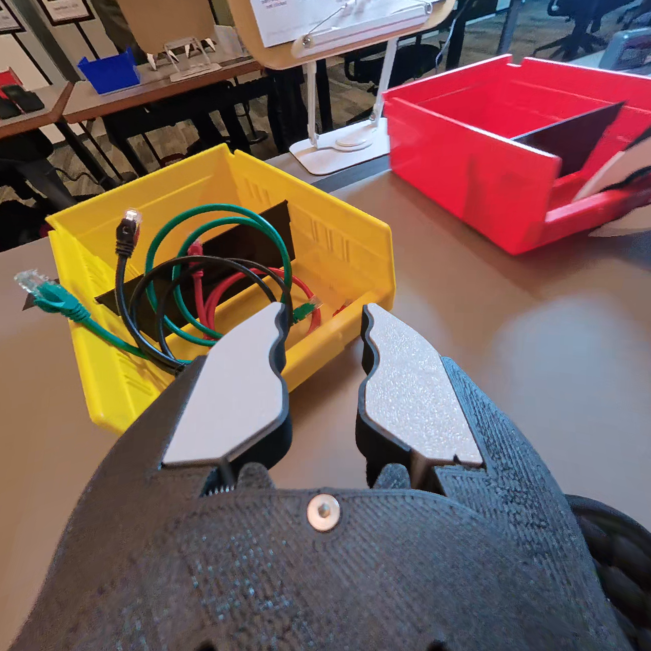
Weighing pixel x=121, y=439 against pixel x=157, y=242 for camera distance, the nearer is pixel x=121, y=439.
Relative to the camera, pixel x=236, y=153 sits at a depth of 0.325m.
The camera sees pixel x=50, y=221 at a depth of 0.282m.
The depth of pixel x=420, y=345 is 0.099m.
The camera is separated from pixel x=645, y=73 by 0.594m.
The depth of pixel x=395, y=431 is 0.068m.
